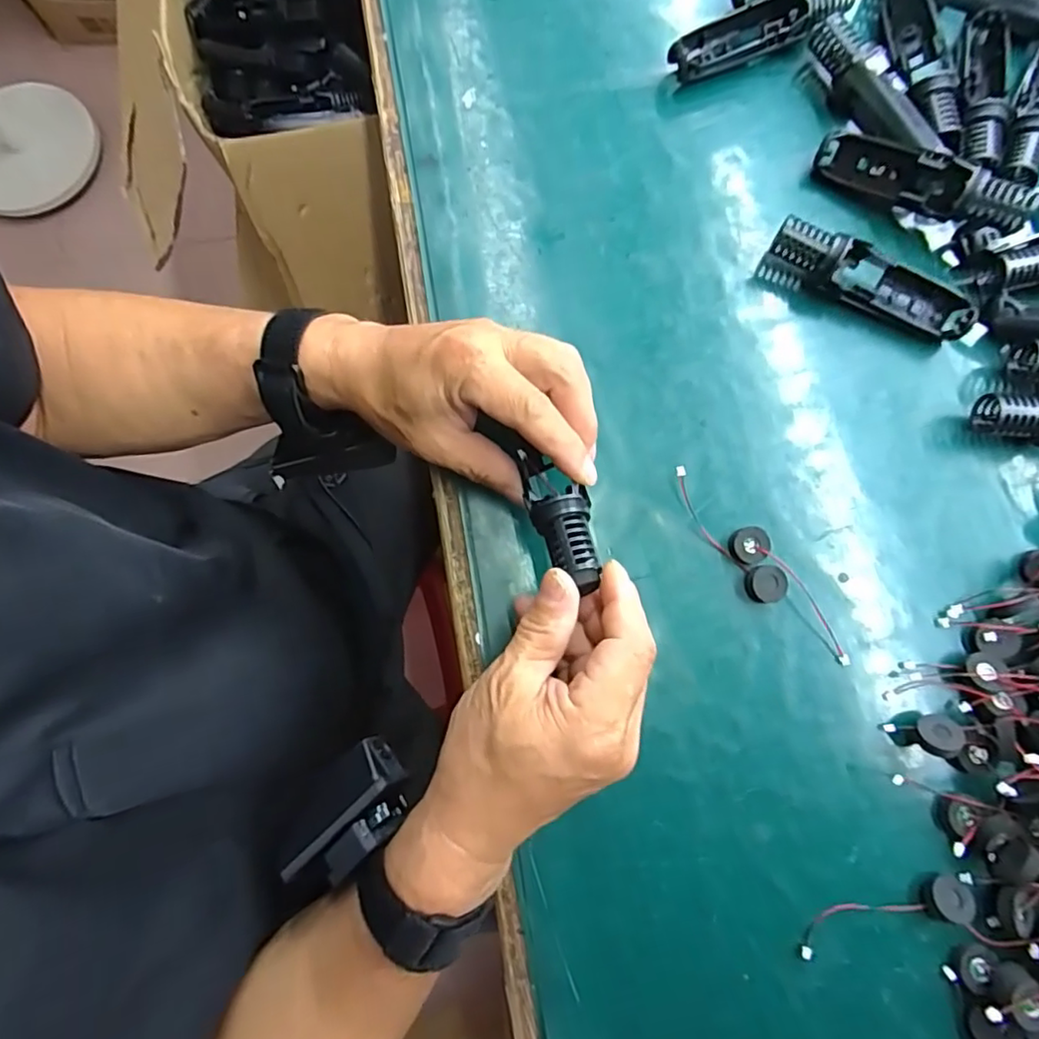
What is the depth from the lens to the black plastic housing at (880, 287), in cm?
36.5
